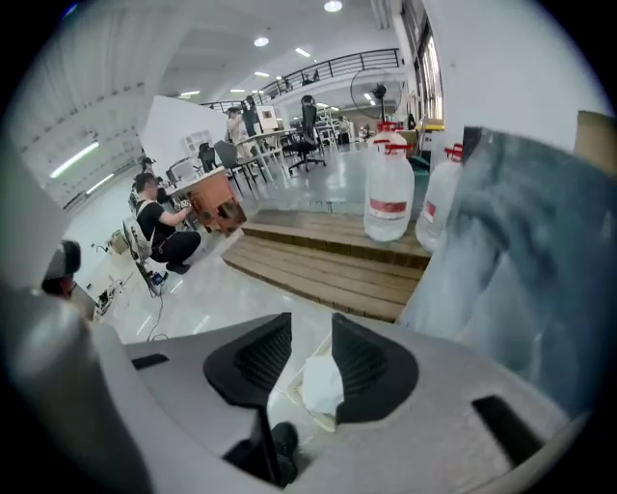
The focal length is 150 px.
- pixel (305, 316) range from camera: 78.6 centimeters
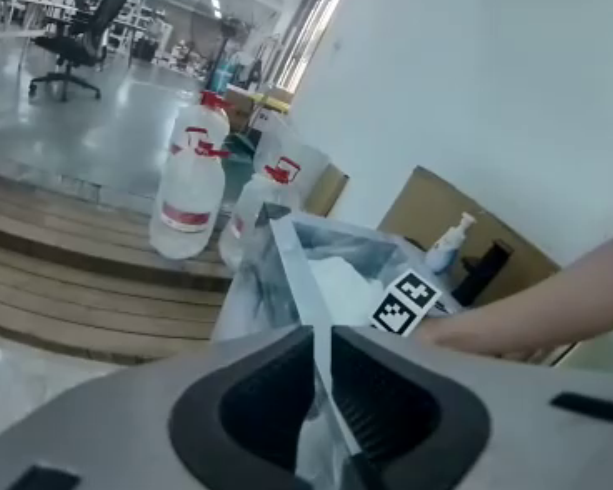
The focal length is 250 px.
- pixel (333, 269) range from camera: 57.9 centimeters
